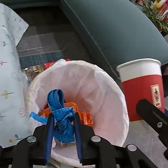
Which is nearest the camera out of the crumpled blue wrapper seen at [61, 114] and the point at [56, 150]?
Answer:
crumpled blue wrapper seen at [61, 114]
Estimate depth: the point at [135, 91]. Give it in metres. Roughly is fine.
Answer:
0.13
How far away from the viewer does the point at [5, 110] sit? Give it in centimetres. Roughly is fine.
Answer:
15
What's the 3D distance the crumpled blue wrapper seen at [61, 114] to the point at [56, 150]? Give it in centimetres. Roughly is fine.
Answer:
29
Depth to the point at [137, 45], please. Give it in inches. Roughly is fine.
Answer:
20
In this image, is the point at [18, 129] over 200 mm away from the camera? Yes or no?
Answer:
No.
